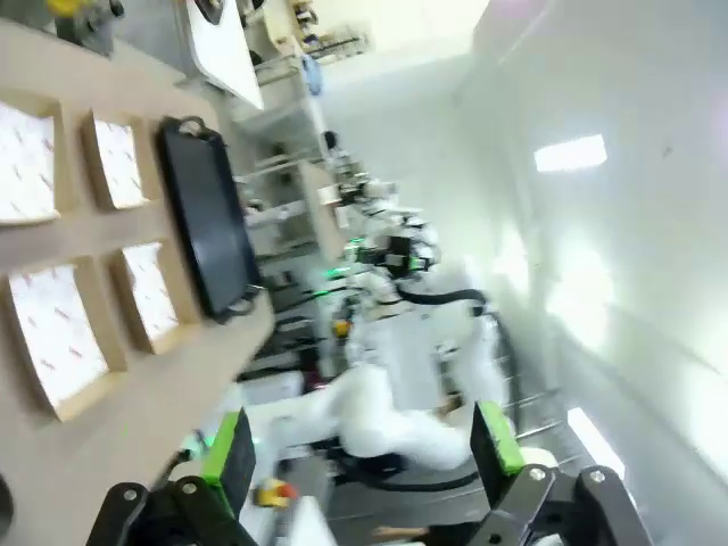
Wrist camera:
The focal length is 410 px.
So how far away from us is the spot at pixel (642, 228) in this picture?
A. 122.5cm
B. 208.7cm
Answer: B
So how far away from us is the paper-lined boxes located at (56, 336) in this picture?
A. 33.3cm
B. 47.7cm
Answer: A
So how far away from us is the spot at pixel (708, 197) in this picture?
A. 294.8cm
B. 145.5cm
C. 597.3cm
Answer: B
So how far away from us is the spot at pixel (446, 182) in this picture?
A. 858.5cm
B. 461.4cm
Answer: B
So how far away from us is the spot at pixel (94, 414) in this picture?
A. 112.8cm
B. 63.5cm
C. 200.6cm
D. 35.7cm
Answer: D
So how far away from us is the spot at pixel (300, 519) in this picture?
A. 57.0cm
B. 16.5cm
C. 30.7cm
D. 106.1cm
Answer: D
